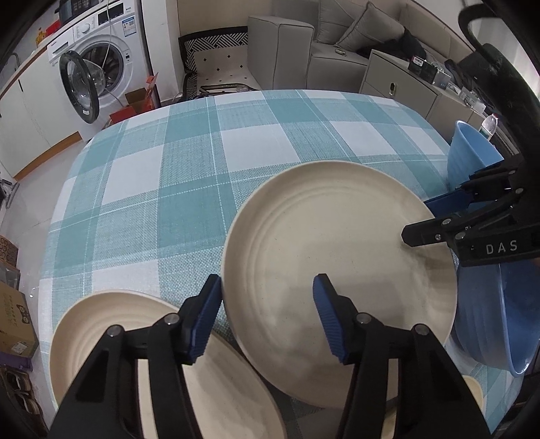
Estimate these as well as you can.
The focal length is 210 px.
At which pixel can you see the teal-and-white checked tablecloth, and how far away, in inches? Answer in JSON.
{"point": [189, 176], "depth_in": 7.6}
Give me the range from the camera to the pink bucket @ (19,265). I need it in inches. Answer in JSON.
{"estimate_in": null}
